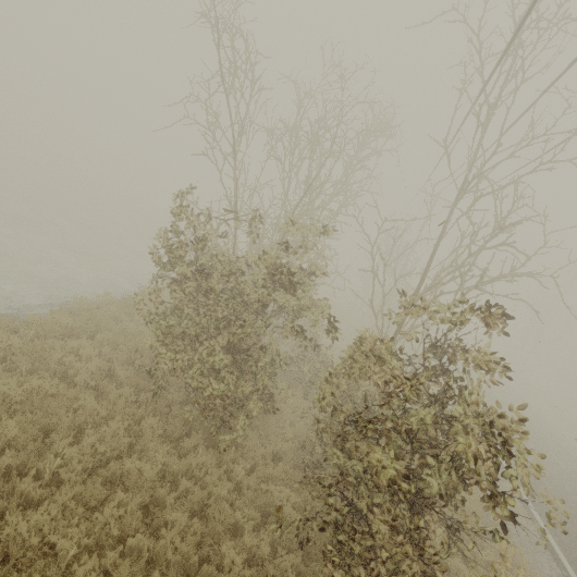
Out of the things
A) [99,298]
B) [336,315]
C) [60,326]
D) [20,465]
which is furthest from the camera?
[336,315]

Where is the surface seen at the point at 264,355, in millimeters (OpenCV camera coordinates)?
(-566, 1465, 7908)

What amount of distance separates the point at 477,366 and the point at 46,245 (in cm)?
2099

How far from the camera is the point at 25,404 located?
23.9 feet

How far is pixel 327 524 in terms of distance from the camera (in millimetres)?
5371

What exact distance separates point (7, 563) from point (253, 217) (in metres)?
6.79

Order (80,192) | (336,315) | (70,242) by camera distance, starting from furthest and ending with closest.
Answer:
(80,192) > (336,315) > (70,242)

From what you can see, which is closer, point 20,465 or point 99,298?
point 20,465

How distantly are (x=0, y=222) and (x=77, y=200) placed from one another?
14781mm

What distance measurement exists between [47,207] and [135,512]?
88.6ft

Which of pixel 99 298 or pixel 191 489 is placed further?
pixel 99 298

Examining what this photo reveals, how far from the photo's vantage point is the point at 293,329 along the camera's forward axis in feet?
25.6

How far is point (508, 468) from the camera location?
3.91 m

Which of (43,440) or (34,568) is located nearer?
(34,568)

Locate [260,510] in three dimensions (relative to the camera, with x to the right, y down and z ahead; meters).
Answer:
(-0.59, 4.48, 7.43)

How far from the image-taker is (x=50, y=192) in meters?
30.8

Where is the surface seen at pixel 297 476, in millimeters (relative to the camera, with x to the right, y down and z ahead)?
(194, 4357, 8515)

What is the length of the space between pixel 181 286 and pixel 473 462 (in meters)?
6.92

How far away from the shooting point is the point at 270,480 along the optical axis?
337 inches

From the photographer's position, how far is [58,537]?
508 cm

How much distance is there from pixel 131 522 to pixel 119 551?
622 millimetres

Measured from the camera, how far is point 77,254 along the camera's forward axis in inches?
748
